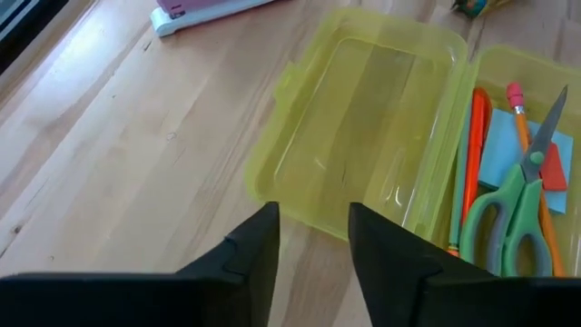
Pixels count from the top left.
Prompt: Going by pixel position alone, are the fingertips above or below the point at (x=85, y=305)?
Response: The fingertips appear above the point at (x=85, y=305) in the image.

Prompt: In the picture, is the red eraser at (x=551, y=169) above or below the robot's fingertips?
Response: The red eraser at (x=551, y=169) appears above the robot's fingertips in the picture.

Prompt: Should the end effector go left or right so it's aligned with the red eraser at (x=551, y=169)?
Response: Right!

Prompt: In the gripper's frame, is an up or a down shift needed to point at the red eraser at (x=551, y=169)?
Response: In the gripper's frame, pointing straight at the red eraser at (x=551, y=169) requires the gripper to move down.

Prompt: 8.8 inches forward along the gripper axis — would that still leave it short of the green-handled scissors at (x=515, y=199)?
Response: No.

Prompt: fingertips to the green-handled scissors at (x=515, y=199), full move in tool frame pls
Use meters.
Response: The gripper should go 0.178 meters right, 0.055 meters down and 0.127 meters forward.

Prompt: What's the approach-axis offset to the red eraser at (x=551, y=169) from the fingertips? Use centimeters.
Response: I'd say 14.6 centimeters.

